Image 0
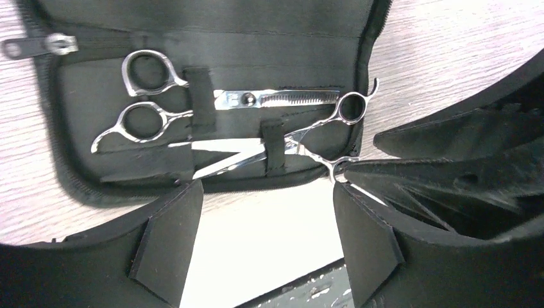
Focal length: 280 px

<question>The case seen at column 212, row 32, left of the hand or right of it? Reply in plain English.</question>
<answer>The case seen at column 212, row 32 is positioned to the gripper's left.</answer>
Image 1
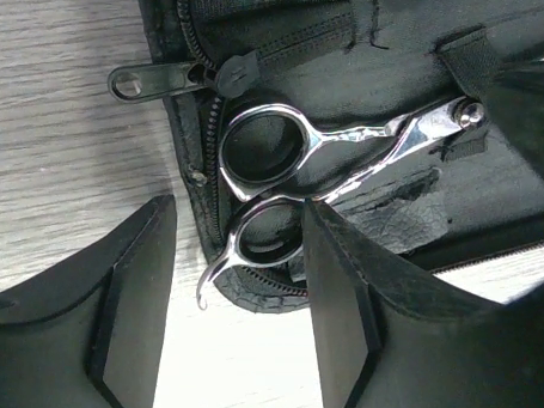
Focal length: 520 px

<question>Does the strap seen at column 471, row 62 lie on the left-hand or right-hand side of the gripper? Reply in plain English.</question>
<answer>To reach the strap seen at column 471, row 62, the hand has to go right.</answer>
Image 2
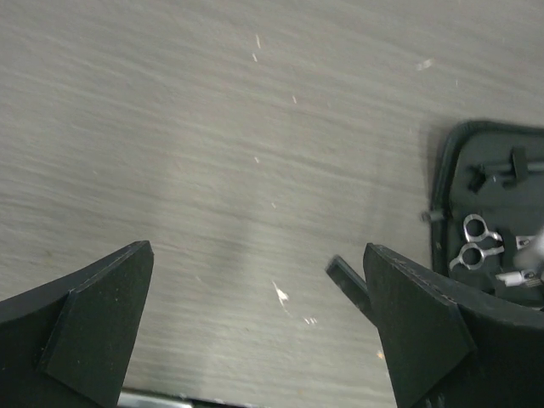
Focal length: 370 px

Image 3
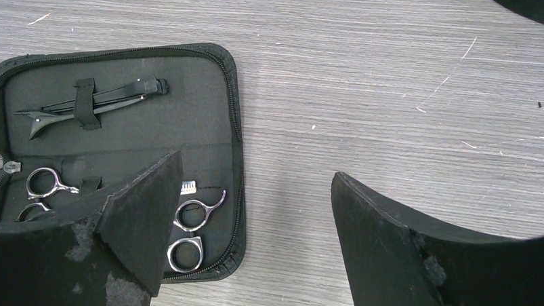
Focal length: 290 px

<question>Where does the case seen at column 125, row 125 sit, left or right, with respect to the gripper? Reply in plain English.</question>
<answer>Relative to the end effector, the case seen at column 125, row 125 falls on the left.</answer>
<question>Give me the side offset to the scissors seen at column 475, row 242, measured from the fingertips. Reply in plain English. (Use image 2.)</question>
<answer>The horizontal offset in the image from the tool tip to the scissors seen at column 475, row 242 is 22.2 centimetres to the right.</answer>
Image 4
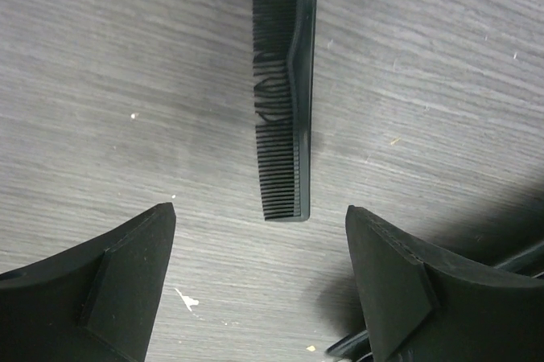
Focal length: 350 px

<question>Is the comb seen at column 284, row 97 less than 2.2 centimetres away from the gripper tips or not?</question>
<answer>no</answer>
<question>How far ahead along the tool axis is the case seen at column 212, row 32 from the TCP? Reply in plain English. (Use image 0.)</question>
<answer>Measured along the approach axis, the fingertips are short of the case seen at column 212, row 32 by 9.3 centimetres.</answer>
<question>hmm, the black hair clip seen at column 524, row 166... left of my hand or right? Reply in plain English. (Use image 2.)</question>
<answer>Relative to the end effector, the black hair clip seen at column 524, row 166 falls on the right.</answer>
